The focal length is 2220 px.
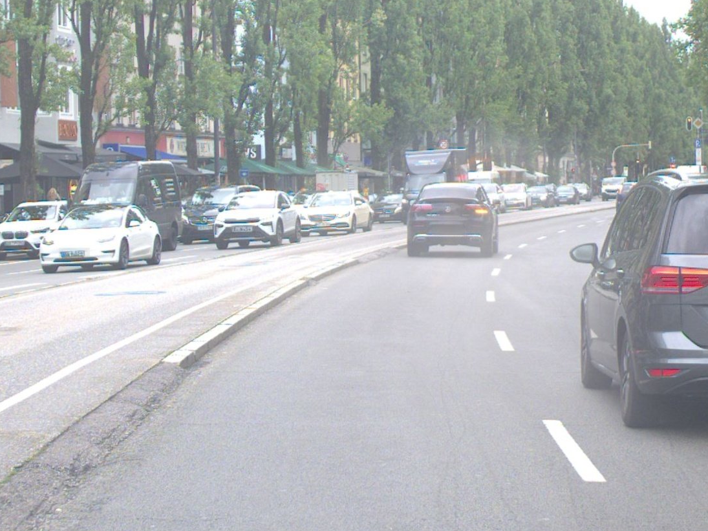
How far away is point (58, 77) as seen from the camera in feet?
257

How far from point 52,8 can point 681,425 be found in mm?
66578

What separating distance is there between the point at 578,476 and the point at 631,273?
1809 mm

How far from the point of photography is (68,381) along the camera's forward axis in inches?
639

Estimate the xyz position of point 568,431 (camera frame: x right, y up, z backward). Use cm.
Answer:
(135, -103, -1393)

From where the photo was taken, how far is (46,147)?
7697 cm

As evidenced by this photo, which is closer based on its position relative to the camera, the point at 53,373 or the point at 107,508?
the point at 107,508

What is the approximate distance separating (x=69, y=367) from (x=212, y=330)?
4.48 meters

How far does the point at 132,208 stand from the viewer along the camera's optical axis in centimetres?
5045

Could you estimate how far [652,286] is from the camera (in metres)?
13.2

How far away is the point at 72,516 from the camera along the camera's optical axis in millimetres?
10271

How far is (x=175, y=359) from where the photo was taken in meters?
18.3

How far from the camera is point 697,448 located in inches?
516

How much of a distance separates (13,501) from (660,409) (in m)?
4.66

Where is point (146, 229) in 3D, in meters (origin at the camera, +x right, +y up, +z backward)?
(-4.57, 0.80, -48.79)

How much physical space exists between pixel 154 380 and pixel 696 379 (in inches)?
187

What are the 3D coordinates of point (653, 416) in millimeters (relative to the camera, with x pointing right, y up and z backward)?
(1817, -909, -13496)

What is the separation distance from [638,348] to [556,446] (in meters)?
1.08

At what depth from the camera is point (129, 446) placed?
12.8 metres
